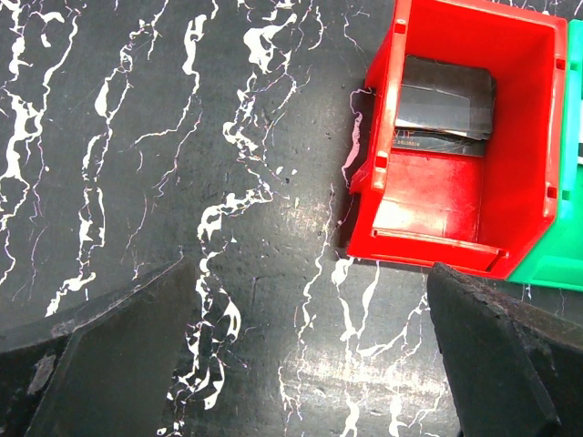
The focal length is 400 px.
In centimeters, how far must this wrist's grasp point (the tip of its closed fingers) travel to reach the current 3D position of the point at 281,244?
15.6

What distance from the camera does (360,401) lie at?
0.959ft

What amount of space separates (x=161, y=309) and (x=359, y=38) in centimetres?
29.0

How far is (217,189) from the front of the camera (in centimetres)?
30.7

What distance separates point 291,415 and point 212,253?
0.134 meters

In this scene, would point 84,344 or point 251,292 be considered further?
point 251,292

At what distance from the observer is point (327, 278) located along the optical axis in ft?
0.993

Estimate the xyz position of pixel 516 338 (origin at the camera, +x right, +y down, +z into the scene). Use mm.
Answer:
(49, 26, 82)

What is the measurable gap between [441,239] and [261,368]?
160 mm

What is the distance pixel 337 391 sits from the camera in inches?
11.51

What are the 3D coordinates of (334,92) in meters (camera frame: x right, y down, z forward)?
(0.036, -0.103, 0.322)

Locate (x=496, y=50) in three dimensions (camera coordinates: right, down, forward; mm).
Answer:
(154, -126, 286)

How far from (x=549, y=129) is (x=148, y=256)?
290mm

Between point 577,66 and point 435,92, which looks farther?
point 435,92

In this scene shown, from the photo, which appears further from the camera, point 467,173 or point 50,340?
point 467,173

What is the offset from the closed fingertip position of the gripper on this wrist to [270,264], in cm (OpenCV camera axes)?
(-2.2, 1.6, 15.3)

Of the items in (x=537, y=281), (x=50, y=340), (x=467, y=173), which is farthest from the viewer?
(x=467, y=173)

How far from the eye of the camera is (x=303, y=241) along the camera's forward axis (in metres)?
0.305

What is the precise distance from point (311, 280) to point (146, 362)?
20.0 centimetres

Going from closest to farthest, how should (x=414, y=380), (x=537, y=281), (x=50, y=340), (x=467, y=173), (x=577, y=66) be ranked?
1. (x=50, y=340)
2. (x=577, y=66)
3. (x=537, y=281)
4. (x=414, y=380)
5. (x=467, y=173)

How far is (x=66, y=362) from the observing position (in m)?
0.076

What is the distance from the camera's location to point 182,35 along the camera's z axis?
0.321m

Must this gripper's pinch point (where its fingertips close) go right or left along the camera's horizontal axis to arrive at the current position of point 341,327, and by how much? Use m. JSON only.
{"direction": "right", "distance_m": 0.032}

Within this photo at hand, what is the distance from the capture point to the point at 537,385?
7.3 centimetres

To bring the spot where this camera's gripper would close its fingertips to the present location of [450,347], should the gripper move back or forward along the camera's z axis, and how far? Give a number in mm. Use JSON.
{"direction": "back", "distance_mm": 28}

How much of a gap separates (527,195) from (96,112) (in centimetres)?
31.9

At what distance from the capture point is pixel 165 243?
0.300 m
